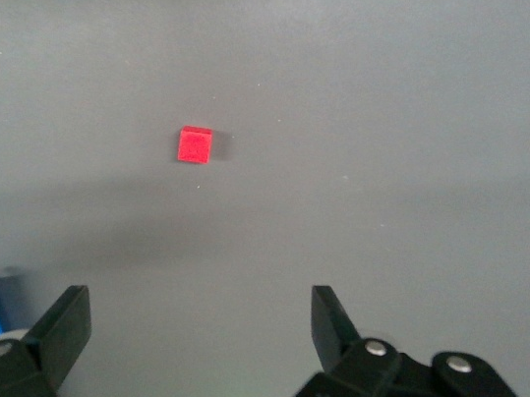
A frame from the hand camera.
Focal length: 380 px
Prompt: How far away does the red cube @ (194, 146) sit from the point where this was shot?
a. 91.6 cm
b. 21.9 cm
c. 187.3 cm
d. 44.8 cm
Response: d. 44.8 cm

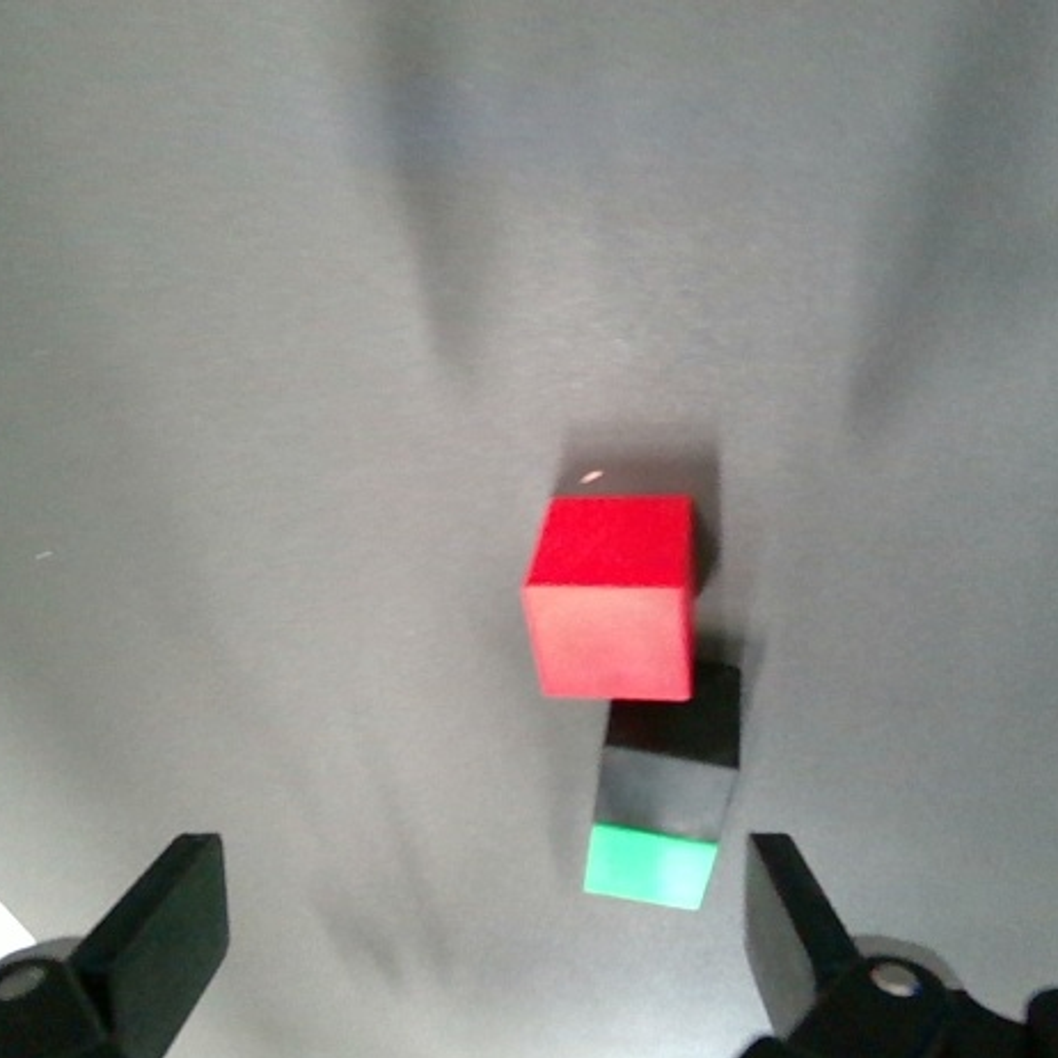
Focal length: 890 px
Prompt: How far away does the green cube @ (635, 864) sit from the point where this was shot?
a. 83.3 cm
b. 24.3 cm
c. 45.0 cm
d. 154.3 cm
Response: b. 24.3 cm

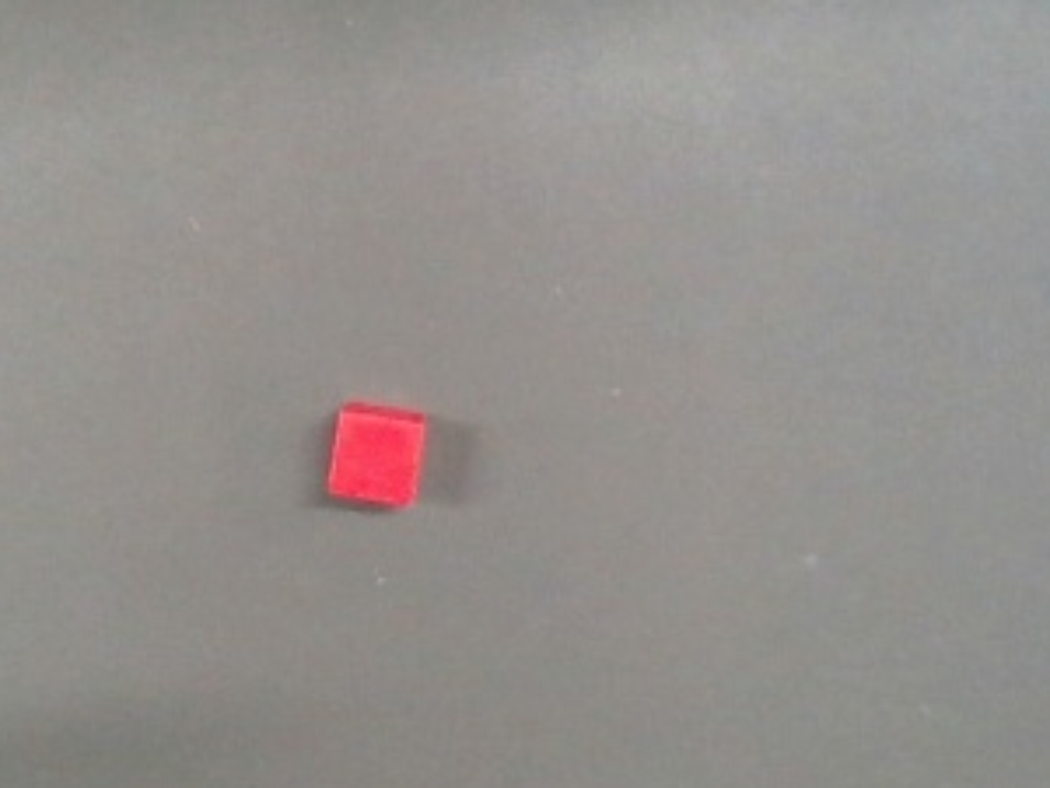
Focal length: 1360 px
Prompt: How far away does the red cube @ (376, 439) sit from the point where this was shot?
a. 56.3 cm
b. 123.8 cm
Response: a. 56.3 cm

